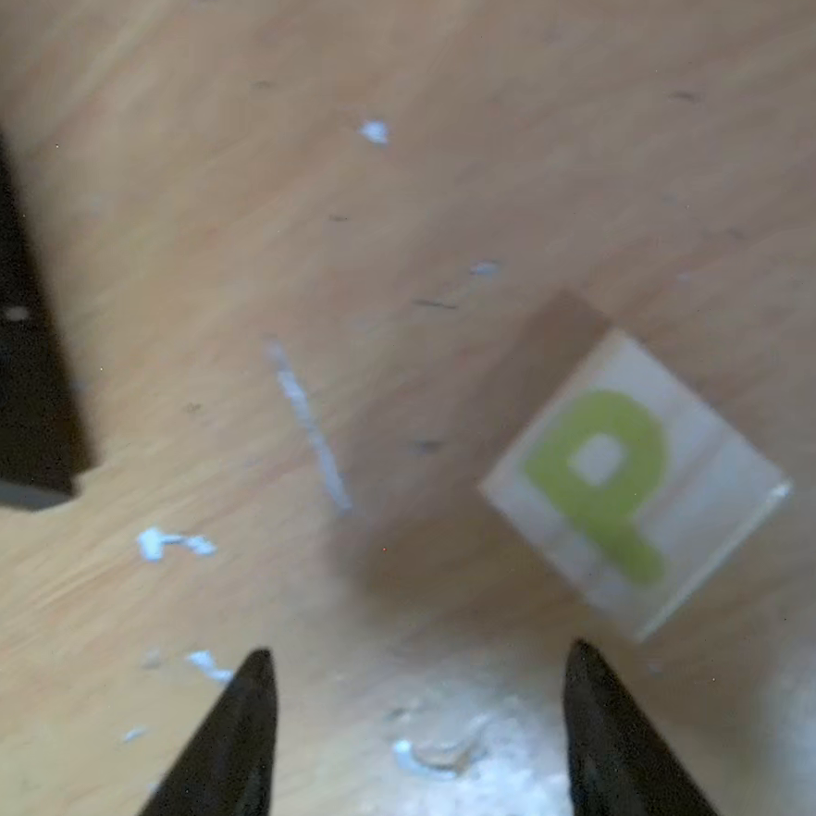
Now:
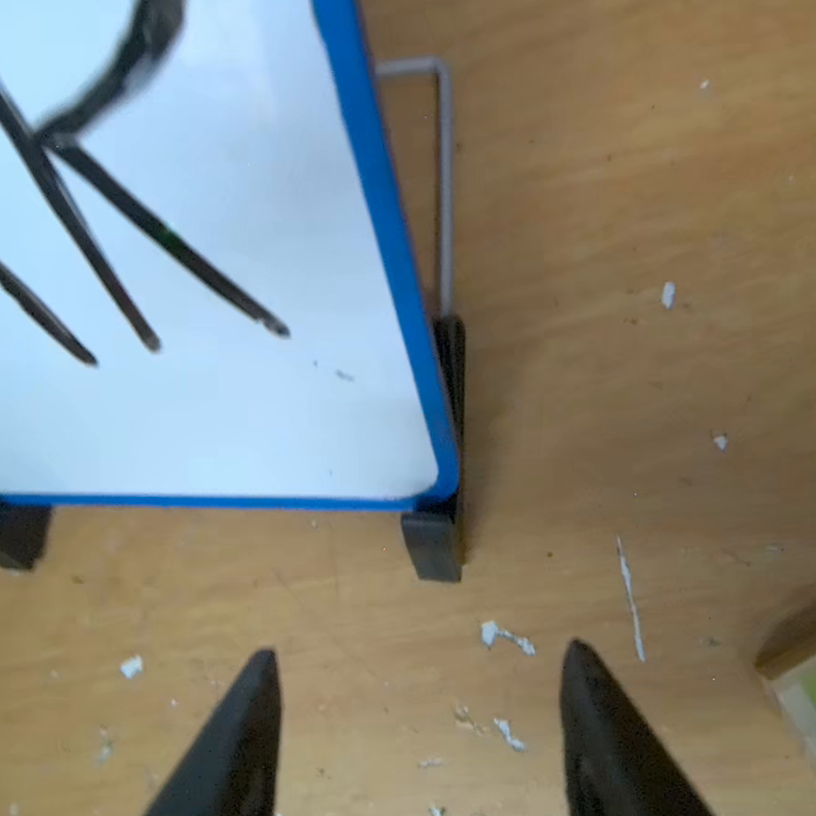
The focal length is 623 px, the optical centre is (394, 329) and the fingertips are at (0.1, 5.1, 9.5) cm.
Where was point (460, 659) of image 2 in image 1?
[130, 592]
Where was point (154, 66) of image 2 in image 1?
out of view
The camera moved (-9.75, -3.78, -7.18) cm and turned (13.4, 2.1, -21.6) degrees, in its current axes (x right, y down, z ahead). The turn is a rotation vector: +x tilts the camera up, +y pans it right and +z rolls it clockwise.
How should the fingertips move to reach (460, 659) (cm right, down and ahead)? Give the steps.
Same point in image 1: (130, 592)
Lens distortion: small
Corrected for the turn = (130, 592) rotated by (-13.4, -2.1, 21.6) degrees = (-50, 645)
Shift in x = -50 - 460 = -510 px
Pixels from centre = -50 - 394 = -444 px
Depth = (focal length · move right - pixels from centre · move ahead) / shift = (623 · (-9.75) - (-444) · (-7.18)) / (-510) = (-6074.25 - 3187.92) / (-510) = -9262.17 / (-510) = 18.2 cm
Right of the camera ≈ 1.9 cm
Down from the camera ≈ 9.0 cm
Offset = (right, down, depth) - fingertips = (1.9, 9.0, 18.2) - (0.1, 5.1, 9.5) = (1.8, 3.9, 8.7) cm
Between the fingers? no
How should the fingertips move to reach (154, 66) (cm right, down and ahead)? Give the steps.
Same point in image 1: out of view, so can't triangulate
Estimated depth ≈ 10.0 cm
Right of the camera ≈ -3.9 cm
Down from the camera ≈ -4.0 cm
Offset = (right, down, depth) - fingertips = (-3.9, -4.0, 10.0) - (0.1, 5.1, 9.5) = (-4.0, -9.1, 0.5) cm
Between the fingers? no
